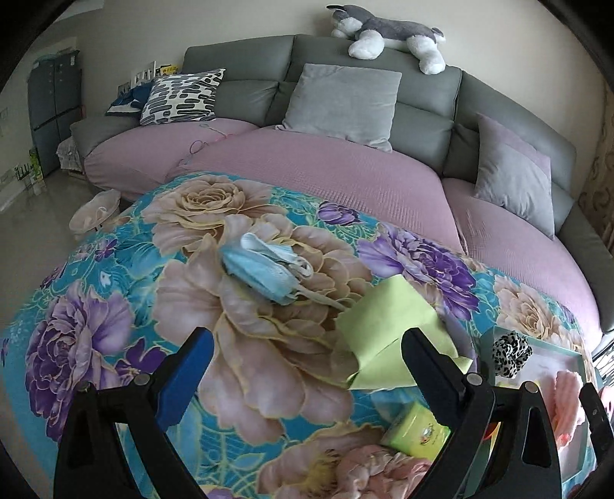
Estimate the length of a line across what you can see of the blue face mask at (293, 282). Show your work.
Actual size ≈ 12.2 cm
Edges: (232, 242), (331, 306)
Apparent size = √((331 − 232)² + (306 − 242)²) = 118 px
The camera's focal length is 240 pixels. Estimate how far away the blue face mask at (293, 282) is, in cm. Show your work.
Depth = focal length × actual size ÷ apparent size = 240 × 12.2 ÷ 118 = 24.8 cm
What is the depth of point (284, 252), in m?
0.263
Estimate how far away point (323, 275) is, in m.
0.288
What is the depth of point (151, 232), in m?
0.291
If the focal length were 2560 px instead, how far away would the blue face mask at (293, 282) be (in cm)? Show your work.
Depth = focal length × actual size ÷ apparent size = 2560 × 12.2 ÷ 118 = 264.7 cm
